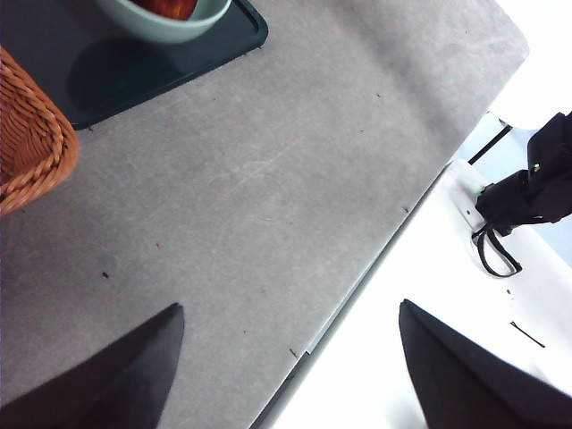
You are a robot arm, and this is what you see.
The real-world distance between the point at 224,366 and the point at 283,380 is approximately 51 mm.
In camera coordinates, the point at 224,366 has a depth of 309 mm.
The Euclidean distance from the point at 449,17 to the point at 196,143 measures 560 mm.
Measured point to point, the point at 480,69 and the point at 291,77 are 391 mm apart.
